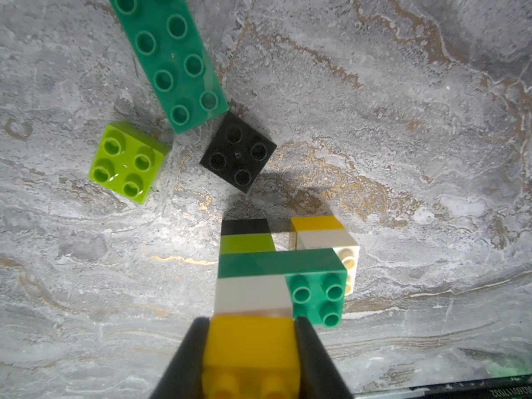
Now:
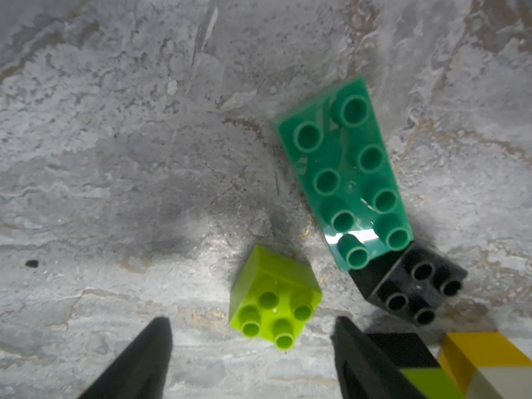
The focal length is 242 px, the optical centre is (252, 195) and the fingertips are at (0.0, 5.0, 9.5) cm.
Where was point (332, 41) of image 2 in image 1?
out of view
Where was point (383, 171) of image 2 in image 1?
[190, 39]
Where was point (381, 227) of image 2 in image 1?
[196, 91]
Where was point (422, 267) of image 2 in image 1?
[231, 129]
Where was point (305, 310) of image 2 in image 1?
[144, 161]
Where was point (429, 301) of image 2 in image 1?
[245, 164]
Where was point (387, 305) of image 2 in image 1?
[210, 163]
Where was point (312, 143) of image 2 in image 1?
[129, 7]
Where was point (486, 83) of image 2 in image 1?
out of view
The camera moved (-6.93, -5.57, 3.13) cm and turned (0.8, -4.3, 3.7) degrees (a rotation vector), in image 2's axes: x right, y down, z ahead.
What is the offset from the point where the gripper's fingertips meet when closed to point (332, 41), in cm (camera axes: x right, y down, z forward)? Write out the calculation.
In image 1: out of view, so can't triangulate
Depth ≈ 9.0 cm
Right of the camera ≈ 3.0 cm
Down from the camera ≈ -5.4 cm
From the fingertips = (right, down, depth) - fingertips = (3.0, -5.4, 9.0) - (0.0, 5.0, 9.5) = (3.0, -10.4, -0.5) cm
Between the fingers? no
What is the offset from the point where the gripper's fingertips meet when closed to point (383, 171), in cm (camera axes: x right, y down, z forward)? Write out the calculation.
In image 1: (190, 39)
Lens distortion: small
With the camera's turn undone = (190, 39) rotated by (-0.8, 4.3, -3.7) degrees = (200, 50)
Shift in x = 200 - 383 = -183 px
Pixels from centre = 200 - 252 = -52 px
Depth = (focal length × move right - pixels from centre × move ahead) / shift = (242 × (-6.93) - (-52) × 3.13) / (-183) = (-1677.06 - (-162.76)) / (-183) = -1514.3 / (-183) = 8.3 cm
Right of the camera = (x - centre x) × depth / focal length = (383 - 252) × 8.3 / 242 = 4.5 cm
Down from the camera = (y - centre y) × depth / focal length = (171 - 195) × 8.3 / 242 = -0.8 cm
From the fingertips = (right, down, depth) - fingertips = (4.5, -0.8, 8.3) - (0.0, 5.0, 9.5) = (4.5, -5.8, -1.2) cm
Between the fingers? no
